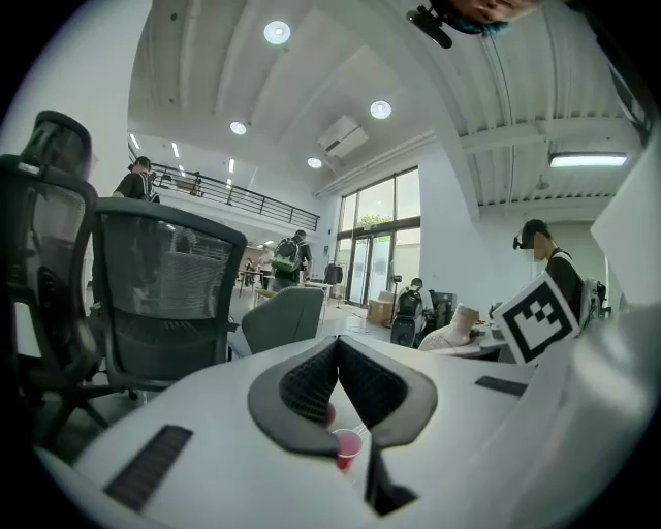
Subtracting the depth of the spot at pixel (302, 330) from that of the spot at pixel (374, 234) gives 12.7 ft.
The spot at pixel (353, 190) and the spot at pixel (280, 176) are 8.8 ft apart.
Of the spot at pixel (349, 183) and the spot at pixel (422, 217), the one sitting further away is the spot at pixel (349, 183).
The distance between the lens and the spot at pixel (328, 178) is 18.6 ft.
Seen from the camera, the spot at pixel (353, 190) lies at a depth of 18.0 ft.
The distance between the lens and the spot at pixel (280, 176) is 16.0 ft.
